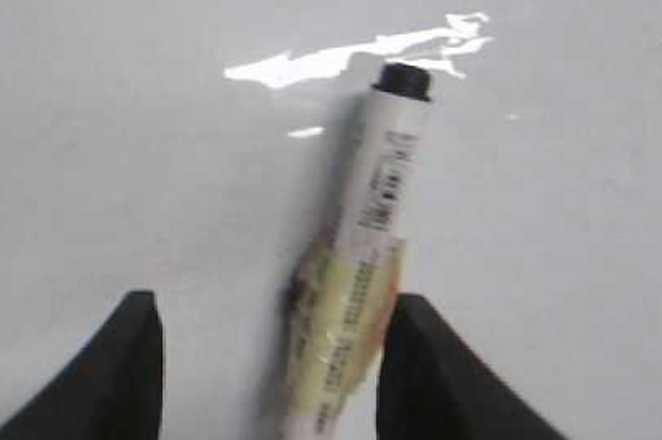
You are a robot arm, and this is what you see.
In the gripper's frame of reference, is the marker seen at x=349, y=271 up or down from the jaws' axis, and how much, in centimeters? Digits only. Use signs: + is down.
3.4
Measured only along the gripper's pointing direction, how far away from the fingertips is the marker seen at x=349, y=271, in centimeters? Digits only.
7.7
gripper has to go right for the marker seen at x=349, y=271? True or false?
true
